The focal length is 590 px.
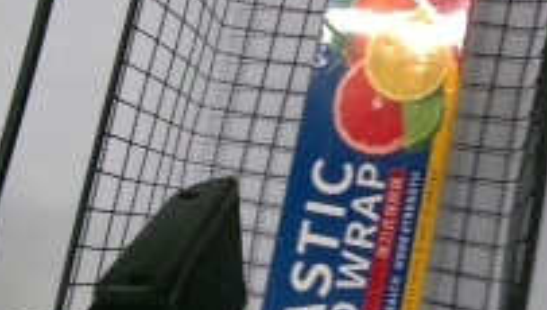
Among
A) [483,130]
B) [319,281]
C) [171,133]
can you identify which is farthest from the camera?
[171,133]

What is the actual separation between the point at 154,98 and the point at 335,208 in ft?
0.454

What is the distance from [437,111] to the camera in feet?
0.610

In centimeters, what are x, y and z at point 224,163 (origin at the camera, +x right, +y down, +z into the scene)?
(-2.1, 0.4, 27.7)

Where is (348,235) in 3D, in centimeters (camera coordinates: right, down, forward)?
(2.5, 2.6, 18.9)

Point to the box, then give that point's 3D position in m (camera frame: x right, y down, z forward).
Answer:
[383, 146], at (0.037, -0.003, 0.190)

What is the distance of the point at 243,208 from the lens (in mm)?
269

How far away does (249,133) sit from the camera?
0.274m

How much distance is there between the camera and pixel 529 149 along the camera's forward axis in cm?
22.0

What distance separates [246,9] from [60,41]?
104mm

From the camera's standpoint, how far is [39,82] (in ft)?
1.067

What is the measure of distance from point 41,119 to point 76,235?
131mm

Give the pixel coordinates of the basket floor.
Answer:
(195,95)

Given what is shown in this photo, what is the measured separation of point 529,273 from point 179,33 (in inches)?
7.31

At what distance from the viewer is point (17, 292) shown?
0.306 meters

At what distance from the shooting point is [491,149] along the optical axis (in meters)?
0.233

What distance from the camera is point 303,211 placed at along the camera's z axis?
0.646ft

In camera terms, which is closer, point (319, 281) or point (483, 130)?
point (319, 281)

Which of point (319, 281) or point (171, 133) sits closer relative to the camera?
point (319, 281)
